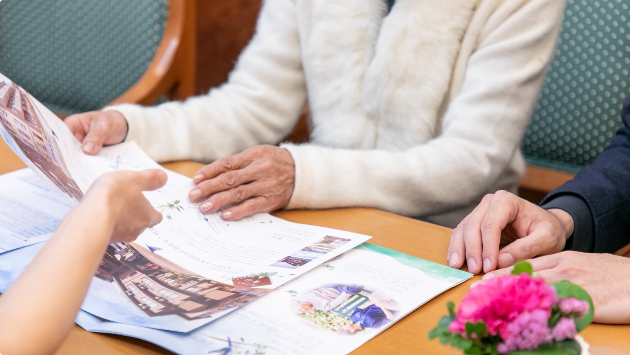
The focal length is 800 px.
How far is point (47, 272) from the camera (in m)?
0.727
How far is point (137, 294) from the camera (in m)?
0.944
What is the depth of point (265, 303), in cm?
94.3
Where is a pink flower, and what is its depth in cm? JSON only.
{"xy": [504, 303], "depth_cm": 67.7}
